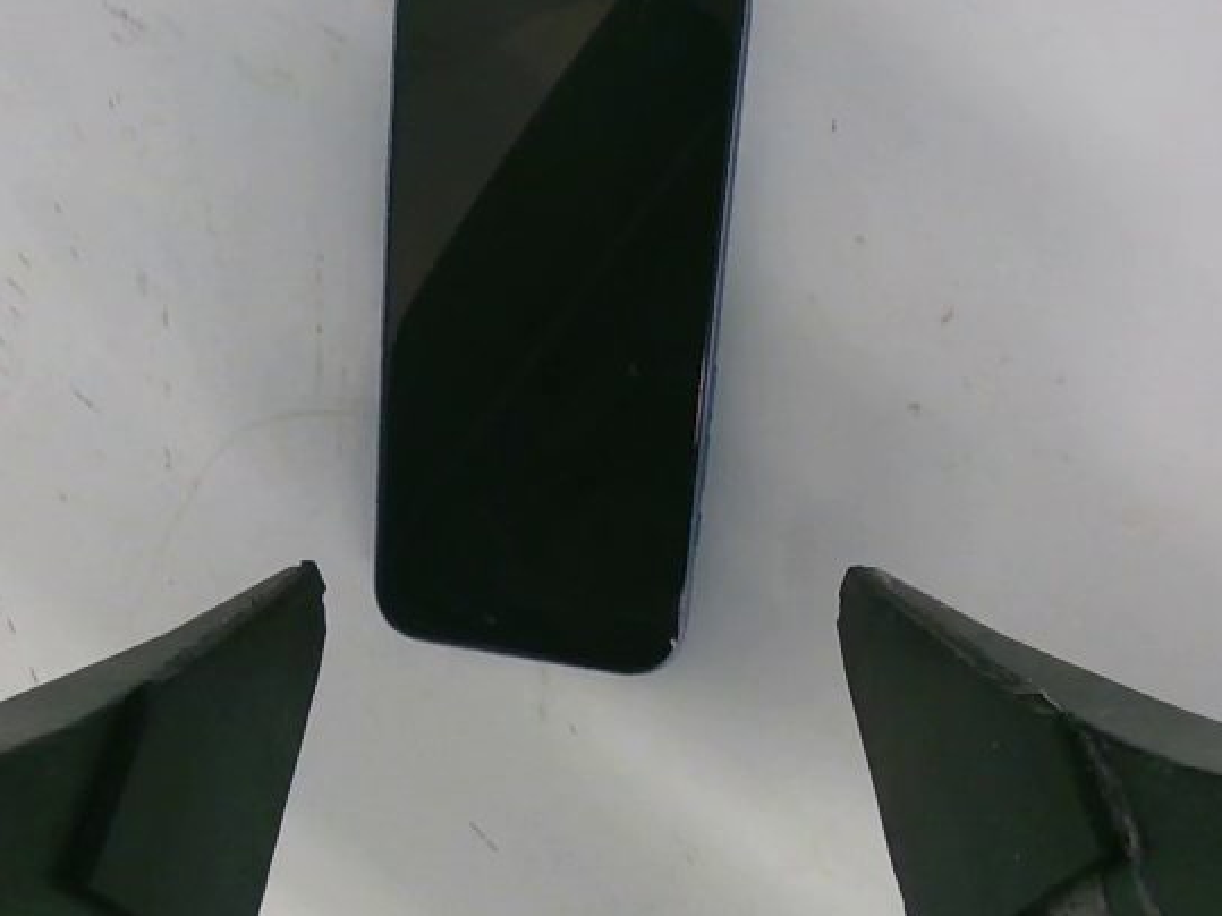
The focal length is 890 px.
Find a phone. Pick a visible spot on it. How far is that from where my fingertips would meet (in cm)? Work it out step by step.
Where the fingertips would meet: at (581, 591), depth: about 14.9 cm
Phone: at (570, 71), depth: about 17.5 cm
Ahead = object depth - fingertip depth = 17.5 - 14.9 = 2.6 cm
Right of the fingertips: about -0.2 cm
Down from the fingertips: about -10.0 cm
Distance = sqrt(ahead^2 + right^2 + down^2) = sqrt(2.6^2 + (-0.2)^2 + (-10.0)^2) = 10.3 cm
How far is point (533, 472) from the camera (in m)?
0.192
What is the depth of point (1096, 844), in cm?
7.5
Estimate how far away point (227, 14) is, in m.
0.194
